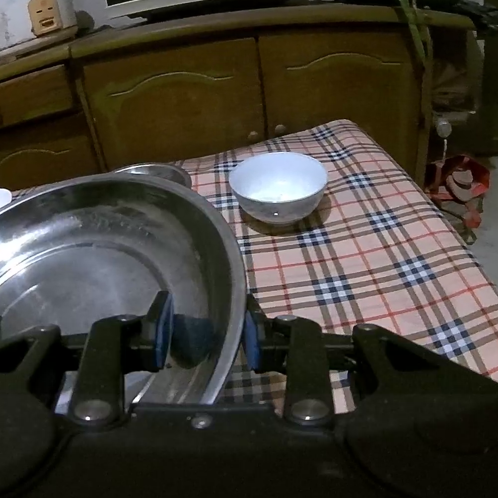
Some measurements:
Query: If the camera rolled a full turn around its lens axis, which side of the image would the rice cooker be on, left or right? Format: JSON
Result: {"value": "left"}
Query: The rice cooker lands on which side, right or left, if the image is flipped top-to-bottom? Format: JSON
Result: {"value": "left"}
